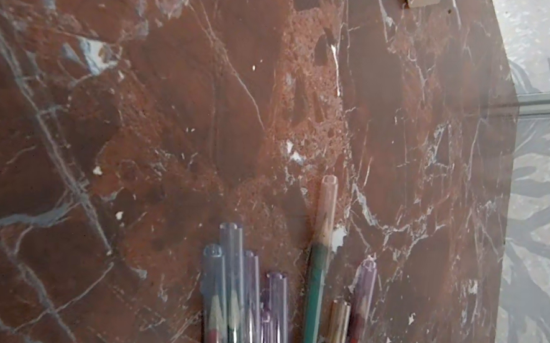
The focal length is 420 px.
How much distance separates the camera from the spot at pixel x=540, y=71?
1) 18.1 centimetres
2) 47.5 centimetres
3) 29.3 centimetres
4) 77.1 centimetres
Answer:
4
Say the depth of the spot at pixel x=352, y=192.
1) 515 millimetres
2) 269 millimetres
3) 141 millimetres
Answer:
2
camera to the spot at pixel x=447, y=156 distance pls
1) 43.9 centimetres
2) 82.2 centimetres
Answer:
1
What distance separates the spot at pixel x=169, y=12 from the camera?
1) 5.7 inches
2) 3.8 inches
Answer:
1
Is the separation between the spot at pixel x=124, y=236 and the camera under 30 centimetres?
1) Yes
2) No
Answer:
1
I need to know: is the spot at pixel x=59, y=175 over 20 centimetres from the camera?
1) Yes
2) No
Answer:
2
